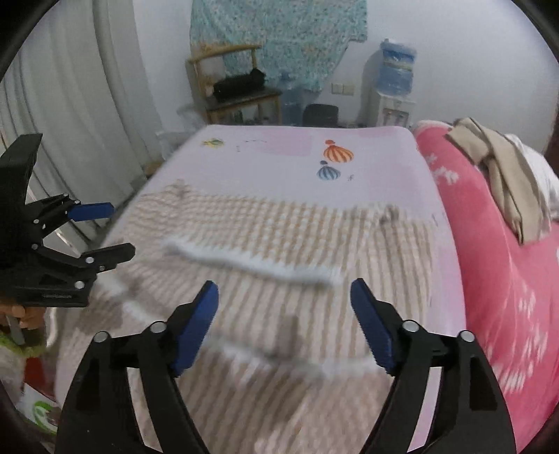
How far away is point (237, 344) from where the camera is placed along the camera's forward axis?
0.172m

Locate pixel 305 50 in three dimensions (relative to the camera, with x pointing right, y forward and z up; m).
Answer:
(0.148, 1.135, 1.288)

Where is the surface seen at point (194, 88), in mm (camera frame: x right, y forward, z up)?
(-736, 1365, 1159)

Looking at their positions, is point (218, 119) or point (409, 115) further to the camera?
point (409, 115)

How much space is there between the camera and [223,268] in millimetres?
227

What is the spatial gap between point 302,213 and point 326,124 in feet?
4.109

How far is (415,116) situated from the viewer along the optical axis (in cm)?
120.9

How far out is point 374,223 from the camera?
0.244 meters

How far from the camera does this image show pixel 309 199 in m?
0.326

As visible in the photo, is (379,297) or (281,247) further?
(281,247)

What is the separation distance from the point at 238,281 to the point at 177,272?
0.255 ft

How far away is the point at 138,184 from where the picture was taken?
124.6 centimetres

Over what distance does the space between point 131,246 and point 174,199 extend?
157mm

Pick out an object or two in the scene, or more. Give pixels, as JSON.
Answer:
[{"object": "pink blanket", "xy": [489, 279]}]

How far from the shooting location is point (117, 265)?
0.235 meters

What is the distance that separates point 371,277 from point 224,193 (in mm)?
268

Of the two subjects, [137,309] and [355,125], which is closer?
[137,309]

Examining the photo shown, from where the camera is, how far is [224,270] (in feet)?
0.740
